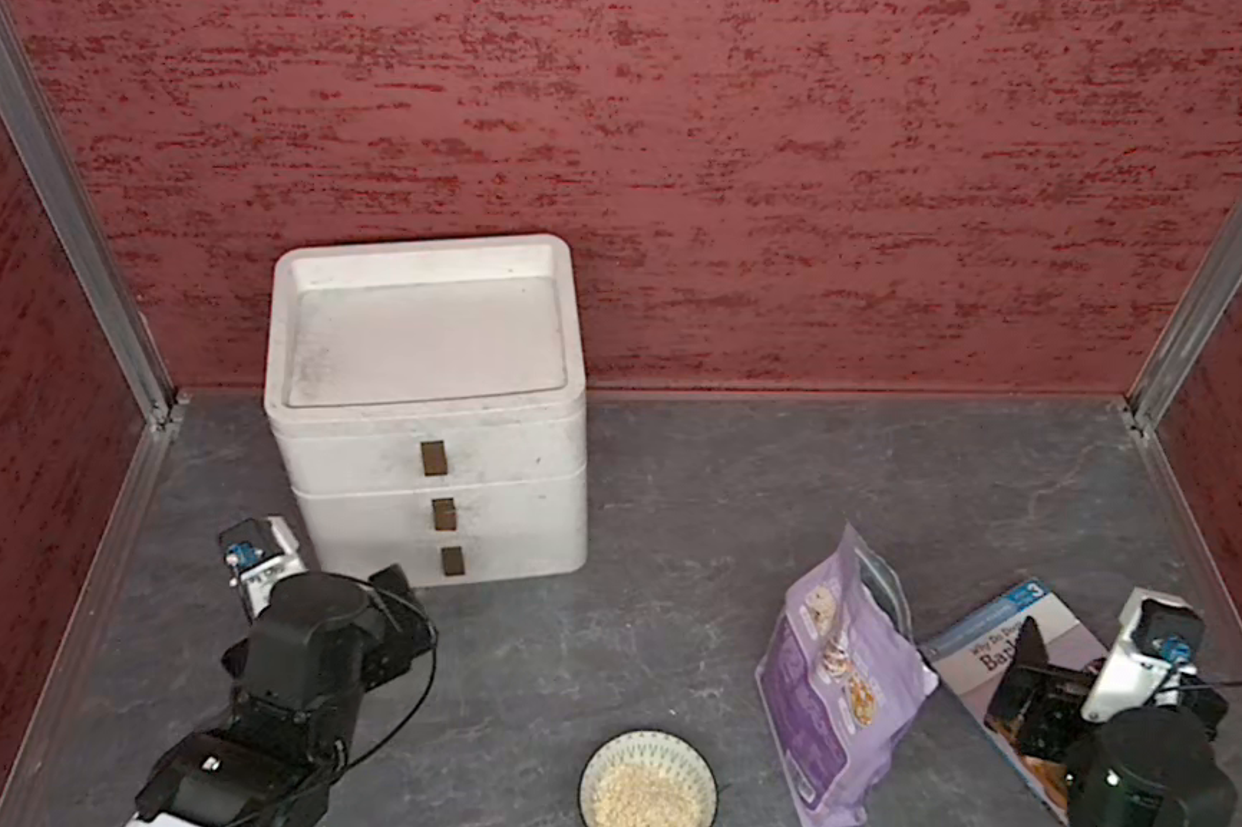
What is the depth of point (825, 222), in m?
1.08
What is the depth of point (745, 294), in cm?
115.8
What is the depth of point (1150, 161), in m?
1.02
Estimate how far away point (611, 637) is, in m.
1.02
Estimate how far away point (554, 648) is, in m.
1.02
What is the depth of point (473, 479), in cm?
94.2
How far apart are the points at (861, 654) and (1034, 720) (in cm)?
14.3
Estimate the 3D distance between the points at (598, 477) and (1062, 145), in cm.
57.6
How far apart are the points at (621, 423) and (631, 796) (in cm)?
48.4
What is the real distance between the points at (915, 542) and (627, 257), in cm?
43.2
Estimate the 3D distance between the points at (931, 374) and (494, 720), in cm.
67.1
